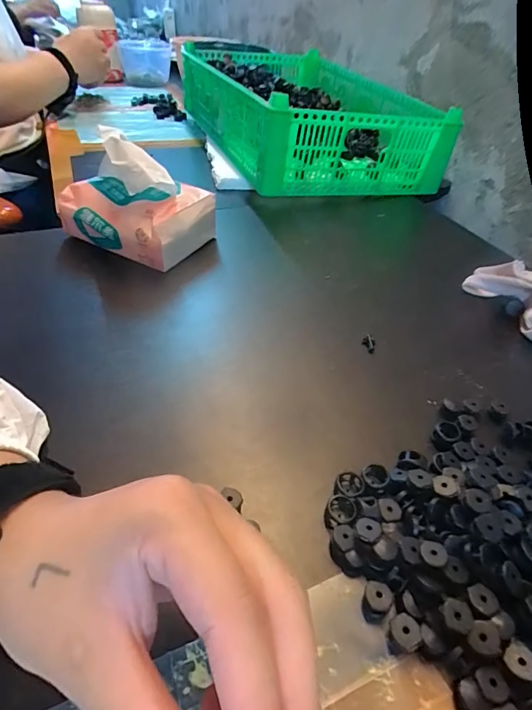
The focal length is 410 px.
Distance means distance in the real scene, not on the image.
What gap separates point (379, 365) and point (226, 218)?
28.3 cm

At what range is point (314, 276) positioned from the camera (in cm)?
42.4

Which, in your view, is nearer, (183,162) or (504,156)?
(504,156)

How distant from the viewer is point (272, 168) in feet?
1.703

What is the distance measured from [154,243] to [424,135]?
16.01 inches

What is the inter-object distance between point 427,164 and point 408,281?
0.848 ft

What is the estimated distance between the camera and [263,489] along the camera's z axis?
0.241m

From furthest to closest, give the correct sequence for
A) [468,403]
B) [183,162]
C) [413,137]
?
[183,162] > [413,137] > [468,403]

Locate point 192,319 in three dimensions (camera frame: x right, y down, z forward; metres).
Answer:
(-0.065, -0.032, 0.358)

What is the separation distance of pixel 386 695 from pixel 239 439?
0.484ft

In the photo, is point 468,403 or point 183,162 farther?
point 183,162

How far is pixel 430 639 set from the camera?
184 mm

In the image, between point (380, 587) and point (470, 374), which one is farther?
point (470, 374)

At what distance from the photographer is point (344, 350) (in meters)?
0.343

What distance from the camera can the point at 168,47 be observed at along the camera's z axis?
1083 mm

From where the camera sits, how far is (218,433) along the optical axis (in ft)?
0.890

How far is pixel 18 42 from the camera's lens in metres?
0.763

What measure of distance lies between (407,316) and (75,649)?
0.342m

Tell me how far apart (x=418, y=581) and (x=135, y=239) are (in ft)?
1.178

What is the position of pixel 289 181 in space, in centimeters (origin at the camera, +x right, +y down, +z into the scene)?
(3.0, -22.9, 53.6)

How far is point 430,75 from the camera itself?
65.0 cm

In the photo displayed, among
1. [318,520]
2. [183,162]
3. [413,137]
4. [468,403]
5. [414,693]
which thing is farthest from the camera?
[183,162]

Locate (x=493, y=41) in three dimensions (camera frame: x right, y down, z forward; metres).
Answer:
(0.313, -0.431, 0.557)
